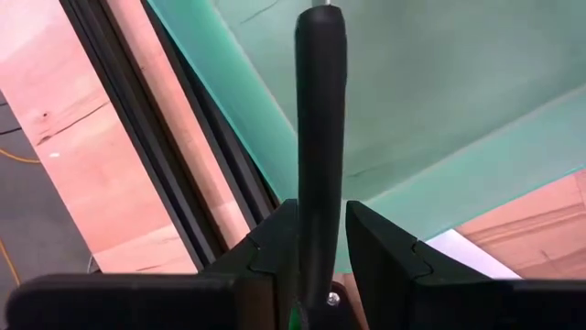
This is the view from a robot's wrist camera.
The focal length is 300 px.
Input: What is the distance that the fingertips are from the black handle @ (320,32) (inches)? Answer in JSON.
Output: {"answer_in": 2.5}
